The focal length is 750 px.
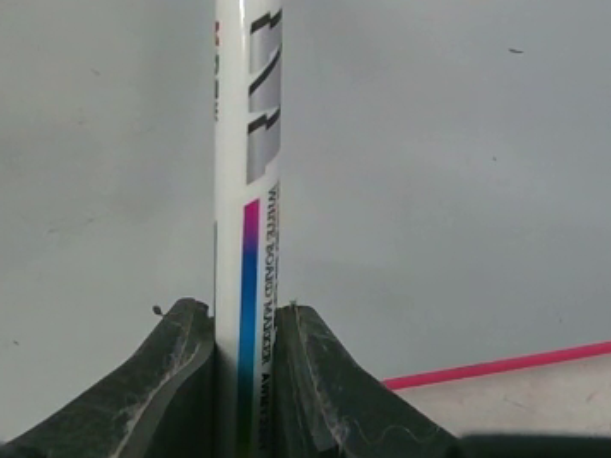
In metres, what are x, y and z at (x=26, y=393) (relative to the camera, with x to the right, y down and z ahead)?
(-0.086, 0.051, 0.224)

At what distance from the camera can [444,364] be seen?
239 millimetres

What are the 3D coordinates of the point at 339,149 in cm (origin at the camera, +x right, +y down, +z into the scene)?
(0.7, -1.8, 16.7)

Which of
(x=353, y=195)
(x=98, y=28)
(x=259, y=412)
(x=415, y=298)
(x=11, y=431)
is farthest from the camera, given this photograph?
(x=11, y=431)

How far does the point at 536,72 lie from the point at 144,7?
0.081 metres

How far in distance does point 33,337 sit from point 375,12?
131mm

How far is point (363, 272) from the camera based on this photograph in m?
0.200

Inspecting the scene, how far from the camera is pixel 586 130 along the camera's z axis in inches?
6.76

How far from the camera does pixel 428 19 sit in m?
0.145

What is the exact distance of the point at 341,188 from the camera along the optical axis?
17.6 centimetres

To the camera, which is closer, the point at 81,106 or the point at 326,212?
the point at 81,106

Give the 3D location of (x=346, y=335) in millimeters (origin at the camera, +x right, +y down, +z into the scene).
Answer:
(12, 32, 221)

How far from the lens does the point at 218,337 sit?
121 millimetres

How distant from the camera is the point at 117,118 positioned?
0.154m

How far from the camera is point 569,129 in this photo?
0.171 metres

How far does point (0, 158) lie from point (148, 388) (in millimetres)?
87

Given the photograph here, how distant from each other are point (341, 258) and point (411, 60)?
62 millimetres

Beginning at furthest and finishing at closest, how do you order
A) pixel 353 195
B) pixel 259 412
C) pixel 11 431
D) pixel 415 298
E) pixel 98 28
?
1. pixel 11 431
2. pixel 415 298
3. pixel 353 195
4. pixel 98 28
5. pixel 259 412

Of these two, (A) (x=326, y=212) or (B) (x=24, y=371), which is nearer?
(A) (x=326, y=212)

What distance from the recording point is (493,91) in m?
0.160

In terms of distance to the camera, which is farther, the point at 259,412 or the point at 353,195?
the point at 353,195

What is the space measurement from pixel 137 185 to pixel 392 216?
2.47 inches

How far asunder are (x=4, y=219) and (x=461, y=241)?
11.4 cm
